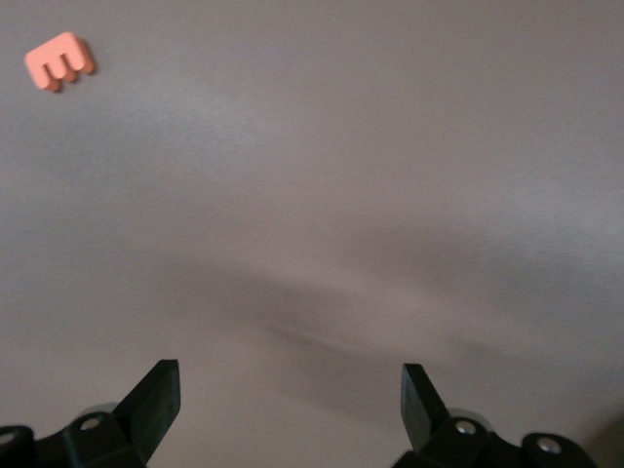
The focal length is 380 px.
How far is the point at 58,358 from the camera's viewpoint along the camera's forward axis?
9.33 inches

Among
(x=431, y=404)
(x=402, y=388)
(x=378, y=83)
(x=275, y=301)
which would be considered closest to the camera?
(x=431, y=404)

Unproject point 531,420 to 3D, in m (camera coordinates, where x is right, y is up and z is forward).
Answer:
(0.121, -0.102, 0.209)

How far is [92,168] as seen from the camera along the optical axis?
0.22 m

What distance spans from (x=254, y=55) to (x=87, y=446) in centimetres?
18.6

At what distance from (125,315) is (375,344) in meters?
0.15

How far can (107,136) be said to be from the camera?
0.22 m

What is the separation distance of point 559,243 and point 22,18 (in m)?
0.32

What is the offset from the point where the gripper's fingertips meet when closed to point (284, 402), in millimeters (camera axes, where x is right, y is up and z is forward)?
(-8, -35, 59)

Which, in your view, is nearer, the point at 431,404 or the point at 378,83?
the point at 431,404

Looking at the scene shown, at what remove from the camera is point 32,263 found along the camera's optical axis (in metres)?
0.23

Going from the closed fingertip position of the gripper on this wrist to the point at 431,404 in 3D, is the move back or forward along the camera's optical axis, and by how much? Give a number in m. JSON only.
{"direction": "back", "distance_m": 0.046}

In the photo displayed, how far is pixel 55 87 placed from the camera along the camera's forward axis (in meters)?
0.21

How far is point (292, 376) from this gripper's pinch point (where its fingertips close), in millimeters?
60

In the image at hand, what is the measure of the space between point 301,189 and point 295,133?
0.03 metres

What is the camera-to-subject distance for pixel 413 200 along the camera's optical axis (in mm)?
201

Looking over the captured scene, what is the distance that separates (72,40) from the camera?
20.5 cm

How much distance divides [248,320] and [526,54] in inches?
8.01

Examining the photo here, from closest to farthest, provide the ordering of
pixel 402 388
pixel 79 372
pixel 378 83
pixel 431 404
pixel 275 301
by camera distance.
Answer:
pixel 431 404 → pixel 402 388 → pixel 378 83 → pixel 275 301 → pixel 79 372

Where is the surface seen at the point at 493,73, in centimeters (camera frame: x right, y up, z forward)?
(9.0, 8.3, 19.0)

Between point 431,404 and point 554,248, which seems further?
point 554,248

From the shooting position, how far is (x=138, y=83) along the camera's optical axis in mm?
210

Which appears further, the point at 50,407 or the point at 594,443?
the point at 50,407

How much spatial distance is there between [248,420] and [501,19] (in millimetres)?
260

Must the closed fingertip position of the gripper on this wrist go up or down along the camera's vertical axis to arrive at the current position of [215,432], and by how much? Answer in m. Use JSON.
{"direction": "down", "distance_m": 0.058}

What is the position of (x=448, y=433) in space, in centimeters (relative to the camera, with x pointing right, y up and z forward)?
(3.6, -5.3, 10.2)

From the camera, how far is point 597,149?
0.620 ft
